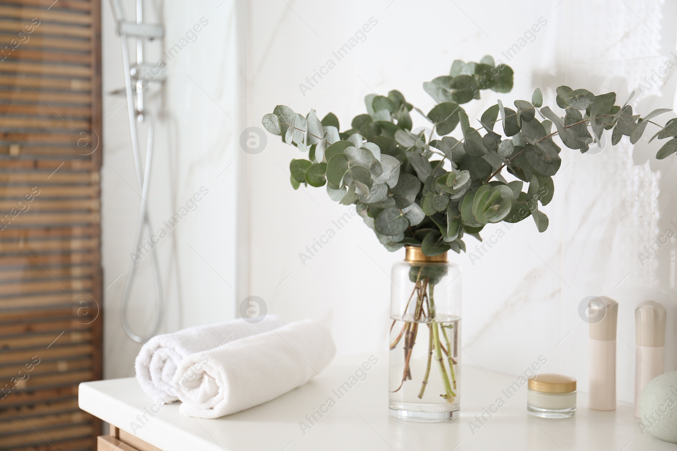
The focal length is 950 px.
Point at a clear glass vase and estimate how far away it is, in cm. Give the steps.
Location: (425, 338)
Edge pixels: (419, 249), (424, 420)
Apparent size = sqrt((424 - 419)**2 + (420 - 249)**2) = 171 px
Physical size ~ 22.3 cm
Depth = focal length * physical size / apparent size = 950 * 22.3 / 171 = 123.9 cm
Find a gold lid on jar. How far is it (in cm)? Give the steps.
Location: (552, 383)
Edge pixels: (529, 383), (575, 384)
Apparent size = sqrt((575 - 529)**2 + (384 - 383)**2) = 46 px
Physical size ~ 6.1 cm
Depth = focal length * physical size / apparent size = 950 * 6.1 / 46 = 126.0 cm
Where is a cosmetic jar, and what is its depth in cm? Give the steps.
Location: (551, 396)
Edge pixels: (527, 395), (575, 397)
Apparent size = sqrt((575 - 527)**2 + (397 - 395)**2) = 48 px
Physical size ~ 6.3 cm
Depth = focal length * physical size / apparent size = 950 * 6.3 / 48 = 124.7 cm
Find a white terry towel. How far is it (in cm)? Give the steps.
Location: (252, 370)
Edge pixels: (179, 397), (332, 340)
Apparent size = sqrt((332 - 179)**2 + (397 - 340)**2) = 163 px
Physical size ~ 21.5 cm
Depth = focal length * physical size / apparent size = 950 * 21.5 / 163 = 125.3 cm
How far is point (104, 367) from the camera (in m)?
2.000
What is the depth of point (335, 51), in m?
1.802
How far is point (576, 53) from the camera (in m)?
1.349
